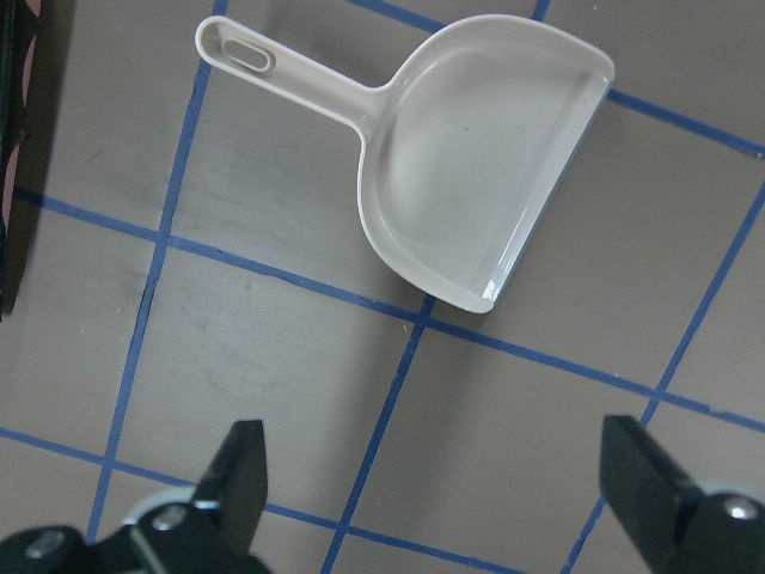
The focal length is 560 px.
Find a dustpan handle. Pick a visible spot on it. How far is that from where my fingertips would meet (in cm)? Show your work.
Where the fingertips would meet: pixel (432, 421), depth ≈ 15.9 cm
Dustpan handle: pixel (230, 47), depth ≈ 40.5 cm
Forward = object depth - fingertip depth = 40.5 - 15.9 = 24.6 cm
Right of the fingertips ≈ -12.9 cm
Down from the fingertips ≈ -21.2 cm
Total distance = √(forward² + right² + down²) = √(24.6² + (-12.9)² + (-21.2)²) = 34.9 cm
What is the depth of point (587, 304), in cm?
50.7
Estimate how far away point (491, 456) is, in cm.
54.7
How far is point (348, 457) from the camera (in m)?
0.545
